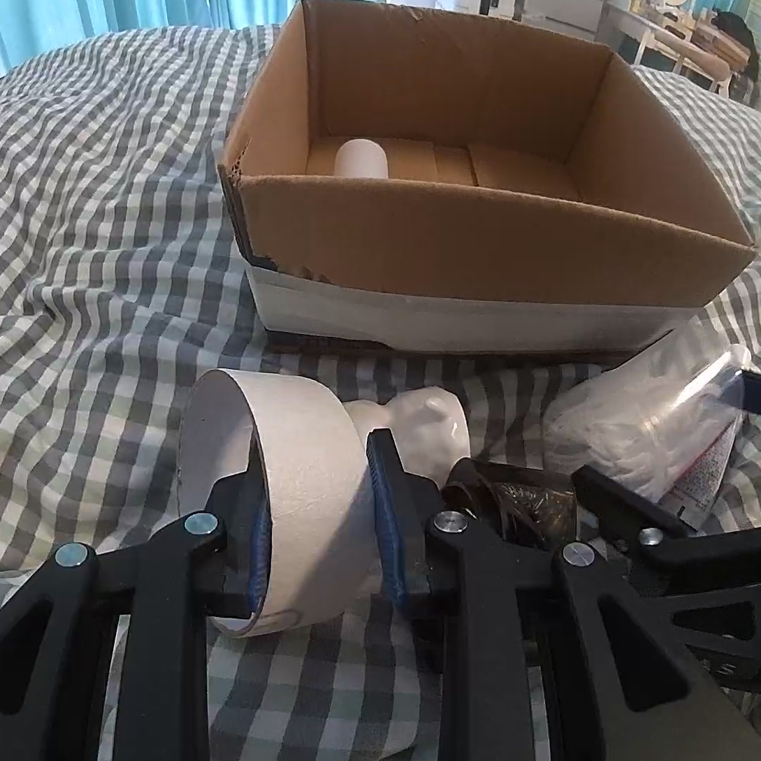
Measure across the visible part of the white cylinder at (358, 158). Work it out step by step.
True span: about 2.9 cm
Edges: (335, 158), (386, 158)
Span in pixels = 386 - 335 = 51 px
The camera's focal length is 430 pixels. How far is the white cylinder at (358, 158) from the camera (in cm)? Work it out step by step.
Distance from the camera = focal length * true span / span in pixels = 430 * 2.9 / 51 = 24.5 cm
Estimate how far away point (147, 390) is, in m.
0.177
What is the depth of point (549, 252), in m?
0.123
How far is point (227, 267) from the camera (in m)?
0.219
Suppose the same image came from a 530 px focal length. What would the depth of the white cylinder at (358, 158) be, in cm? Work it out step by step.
Distance from the camera = focal length * true span / span in pixels = 530 * 2.9 / 51 = 30.1 cm
